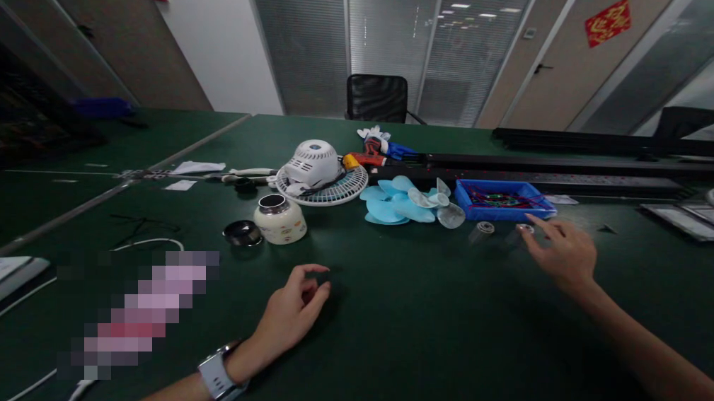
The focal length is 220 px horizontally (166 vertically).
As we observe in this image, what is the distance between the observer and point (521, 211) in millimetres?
449

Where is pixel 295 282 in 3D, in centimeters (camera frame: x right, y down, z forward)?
(-7.8, 14.2, 32.8)

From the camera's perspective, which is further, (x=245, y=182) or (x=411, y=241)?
(x=245, y=182)

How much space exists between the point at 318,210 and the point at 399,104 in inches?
58.64

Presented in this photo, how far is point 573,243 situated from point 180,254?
57.6 centimetres

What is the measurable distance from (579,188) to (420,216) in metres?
0.493

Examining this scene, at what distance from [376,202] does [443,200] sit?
14.5cm

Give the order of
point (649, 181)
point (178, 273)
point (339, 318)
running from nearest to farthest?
point (339, 318) → point (178, 273) → point (649, 181)

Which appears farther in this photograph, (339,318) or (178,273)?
(178,273)

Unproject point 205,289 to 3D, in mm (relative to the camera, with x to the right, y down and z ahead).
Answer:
(-228, 180, 408)

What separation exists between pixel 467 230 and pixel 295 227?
0.347 m

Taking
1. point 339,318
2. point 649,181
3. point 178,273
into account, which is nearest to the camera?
point 339,318

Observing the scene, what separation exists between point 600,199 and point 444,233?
0.495 meters

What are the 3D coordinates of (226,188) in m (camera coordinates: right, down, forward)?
(-0.314, -0.042, 0.603)

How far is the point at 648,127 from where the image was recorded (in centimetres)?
222.3

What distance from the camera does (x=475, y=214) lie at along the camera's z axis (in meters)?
0.463

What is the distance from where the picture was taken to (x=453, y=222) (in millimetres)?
471

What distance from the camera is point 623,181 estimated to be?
51.9cm

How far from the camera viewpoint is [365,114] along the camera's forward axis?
5.080 feet

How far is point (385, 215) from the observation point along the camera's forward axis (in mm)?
459

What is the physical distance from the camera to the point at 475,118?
2.704m

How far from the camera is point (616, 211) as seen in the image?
0.485 m

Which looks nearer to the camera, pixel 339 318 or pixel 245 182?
pixel 339 318
